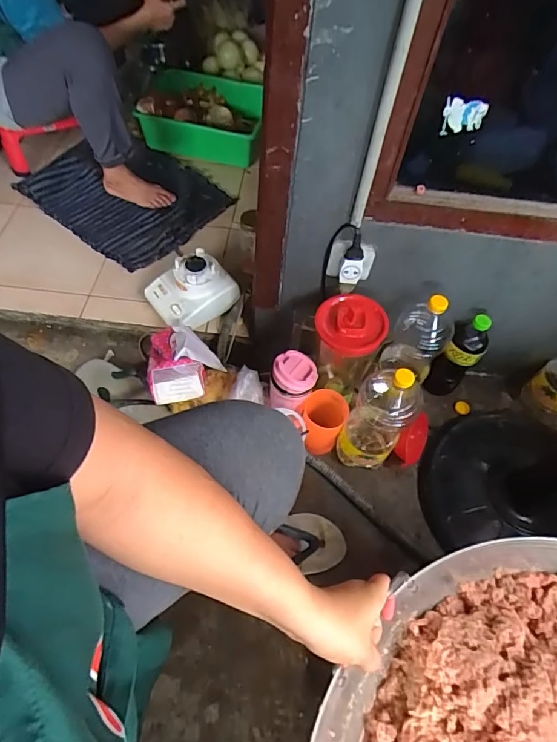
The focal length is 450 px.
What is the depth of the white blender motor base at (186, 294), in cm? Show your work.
Endpoints: (162, 319), (221, 266)
Real span ≈ 17.5 cm
Span in pixels = √((221 − 162)² + (319 − 266)²) = 79 px
Distance = focal length × real span ÷ span in pixels = 450 × 17.5 ÷ 79 = 99.7 cm
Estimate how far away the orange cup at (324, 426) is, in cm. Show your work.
Endpoints: (322, 388), (322, 455)
Real span ≈ 13.1 cm
Span in pixels = 455 − 388 = 67 px
Distance = focal length × real span ÷ span in pixels = 450 × 13.1 ÷ 67 = 88.0 cm
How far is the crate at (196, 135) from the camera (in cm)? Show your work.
Endpoints: (136, 105), (261, 128)
Real span ≈ 35.0 cm
Span in pixels = √((261 − 136)² + (128 − 105)²) = 127 px
Distance = focal length × real span ÷ span in pixels = 450 × 35.0 ÷ 127 = 124.0 cm
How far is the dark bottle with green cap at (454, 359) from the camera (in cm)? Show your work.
Endpoints: (485, 312), (436, 395)
Real span ≈ 19.9 cm
Span in pixels = √((485 − 436)² + (395 − 312)²) = 96 px
Distance = focal length × real span ÷ span in pixels = 450 × 19.9 ÷ 96 = 93.3 cm
